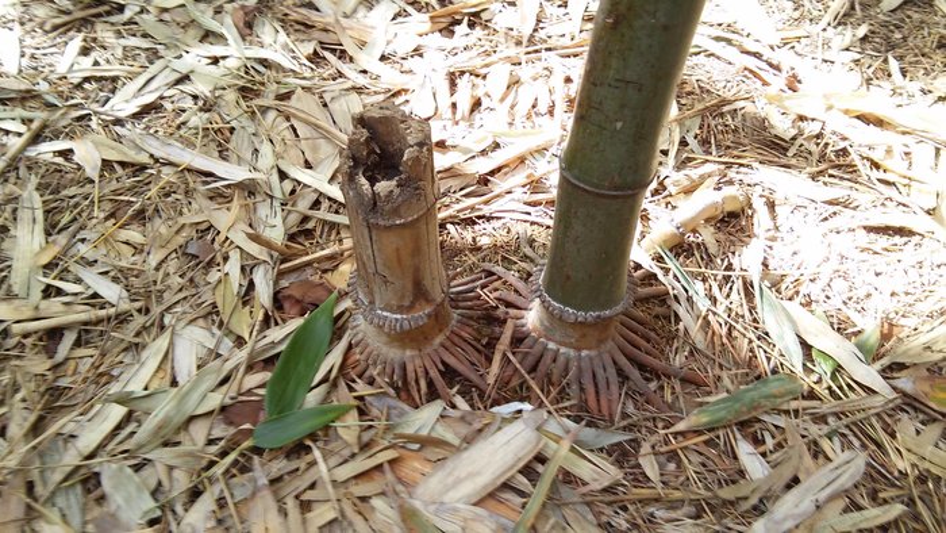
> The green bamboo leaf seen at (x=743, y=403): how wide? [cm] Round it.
Maybe 2 cm.
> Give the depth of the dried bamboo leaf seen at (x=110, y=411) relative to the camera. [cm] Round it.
Somewhere near 70 cm.
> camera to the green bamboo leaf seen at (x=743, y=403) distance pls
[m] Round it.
The green bamboo leaf seen at (x=743, y=403) sits about 0.69 m away.
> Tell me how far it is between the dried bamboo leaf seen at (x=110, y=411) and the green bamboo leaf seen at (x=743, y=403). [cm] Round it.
I get 49 cm.
